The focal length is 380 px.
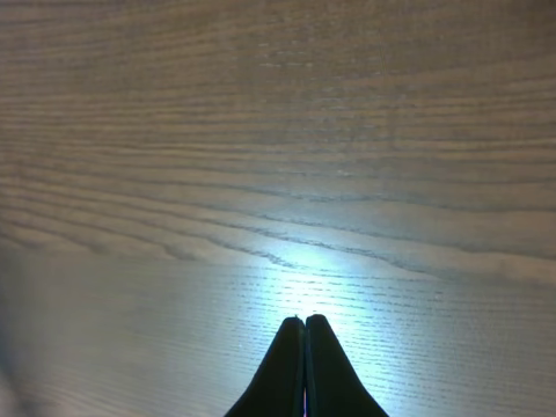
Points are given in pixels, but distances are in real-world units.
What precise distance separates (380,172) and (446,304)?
3.78 inches

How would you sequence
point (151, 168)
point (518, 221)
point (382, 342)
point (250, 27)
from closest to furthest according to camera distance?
point (518, 221), point (250, 27), point (382, 342), point (151, 168)

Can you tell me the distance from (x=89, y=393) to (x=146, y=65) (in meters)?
0.331

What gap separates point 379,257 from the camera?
24.6cm

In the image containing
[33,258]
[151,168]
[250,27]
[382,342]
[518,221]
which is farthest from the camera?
[33,258]

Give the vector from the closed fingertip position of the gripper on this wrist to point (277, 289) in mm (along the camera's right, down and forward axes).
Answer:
(-5, 25, 185)

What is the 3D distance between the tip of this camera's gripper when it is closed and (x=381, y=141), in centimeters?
16.3

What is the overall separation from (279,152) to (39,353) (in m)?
0.351

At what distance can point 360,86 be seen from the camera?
0.223 metres

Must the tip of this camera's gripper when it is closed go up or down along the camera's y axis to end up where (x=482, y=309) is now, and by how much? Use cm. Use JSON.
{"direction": "down", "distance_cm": 3.0}

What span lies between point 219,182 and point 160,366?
7.43 inches

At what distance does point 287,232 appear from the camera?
0.266 m

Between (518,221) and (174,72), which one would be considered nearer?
(518,221)

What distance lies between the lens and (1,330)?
421mm

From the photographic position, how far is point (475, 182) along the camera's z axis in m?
0.213

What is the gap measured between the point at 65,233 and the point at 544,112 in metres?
0.374

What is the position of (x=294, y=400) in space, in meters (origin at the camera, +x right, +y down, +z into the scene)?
(0.003, 0.031, 0.061)

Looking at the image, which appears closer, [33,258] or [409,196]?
[409,196]

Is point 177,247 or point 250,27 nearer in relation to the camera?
point 250,27

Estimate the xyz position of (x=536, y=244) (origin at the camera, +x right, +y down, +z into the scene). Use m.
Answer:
(0.151, 0.021, 0.209)

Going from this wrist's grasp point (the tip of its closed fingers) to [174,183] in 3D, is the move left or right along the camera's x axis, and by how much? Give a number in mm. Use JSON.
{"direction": "left", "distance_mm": 84}

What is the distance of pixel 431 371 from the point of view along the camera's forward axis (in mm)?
252

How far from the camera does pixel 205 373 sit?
32.9 cm

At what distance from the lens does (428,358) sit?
0.251m

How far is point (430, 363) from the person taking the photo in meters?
0.251

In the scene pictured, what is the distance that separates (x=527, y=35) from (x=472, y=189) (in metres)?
0.085

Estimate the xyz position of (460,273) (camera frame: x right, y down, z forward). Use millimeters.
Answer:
(115, 41, 229)
